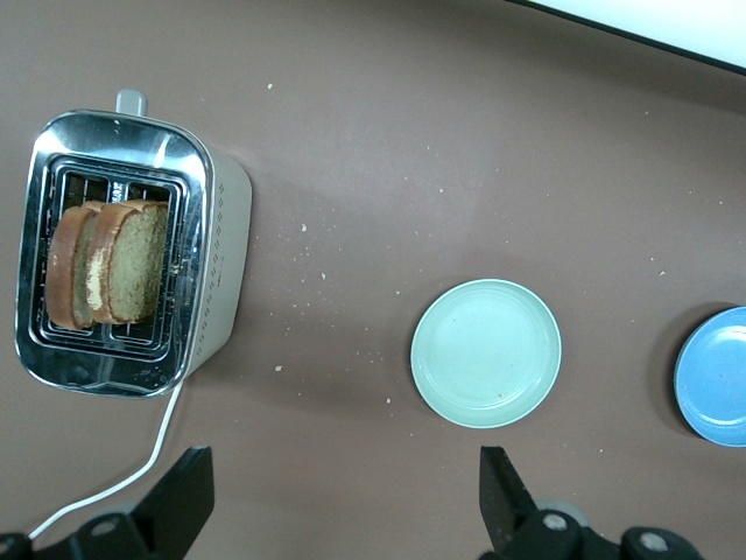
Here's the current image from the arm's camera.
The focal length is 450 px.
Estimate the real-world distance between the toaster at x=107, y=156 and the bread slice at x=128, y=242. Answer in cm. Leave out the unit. 7.8
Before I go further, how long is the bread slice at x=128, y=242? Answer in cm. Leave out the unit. 10.0
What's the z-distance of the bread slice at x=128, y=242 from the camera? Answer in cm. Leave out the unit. 36.2
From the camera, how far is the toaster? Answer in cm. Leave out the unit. 37.6
